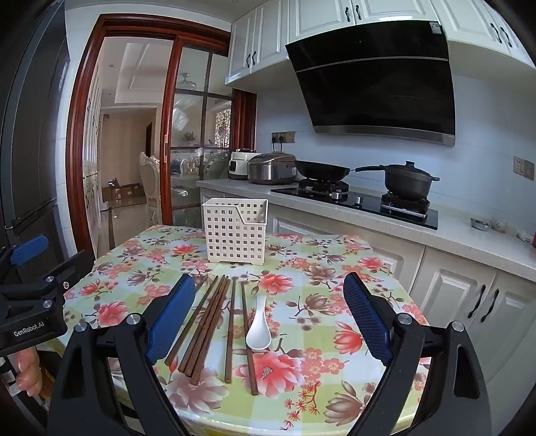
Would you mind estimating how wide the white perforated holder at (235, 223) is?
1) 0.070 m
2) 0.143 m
2) 0.143 m
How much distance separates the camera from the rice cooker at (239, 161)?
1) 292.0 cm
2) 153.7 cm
2) 153.7 cm
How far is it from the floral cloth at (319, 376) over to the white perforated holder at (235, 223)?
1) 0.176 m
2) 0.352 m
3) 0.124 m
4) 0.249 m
2) 0.352 m
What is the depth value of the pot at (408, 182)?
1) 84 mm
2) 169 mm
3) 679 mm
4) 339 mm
3) 679 mm
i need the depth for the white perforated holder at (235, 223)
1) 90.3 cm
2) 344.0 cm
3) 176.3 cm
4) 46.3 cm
4) 46.3 cm
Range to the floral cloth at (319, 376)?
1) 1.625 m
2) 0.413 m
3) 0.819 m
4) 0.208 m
4) 0.208 m
